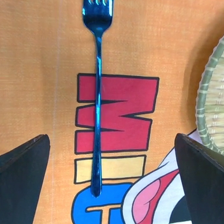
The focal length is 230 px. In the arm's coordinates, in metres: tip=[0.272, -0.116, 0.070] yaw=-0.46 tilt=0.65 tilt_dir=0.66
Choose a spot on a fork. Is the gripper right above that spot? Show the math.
Fork: pixel (98, 87)
Spot straight below the gripper: (92, 115)
Offset right in the picture ~ 0.006 m
Offset up in the picture ~ 0.025 m
Picture right, in the arm's axes = (cos(yaw), sin(yaw)) = (cos(-0.46), sin(-0.46)) = (0.896, -0.444)
Picture up, in the arm's axes = (-sin(yaw), cos(yaw)) = (0.444, 0.896)
Move = offset right * picture right + offset up * picture up = 0.006 * (0.896, -0.444) + 0.025 * (0.444, 0.896) = (0.016, 0.020) m
Target = tip + move = (0.272, -0.116) + (0.016, 0.020) = (0.288, -0.096) m
Length of the move = sqrt(0.016**2 + 0.020**2) = 0.026 m
Lined up (within 0.02 m)? 0.026 >= 0.02, so no
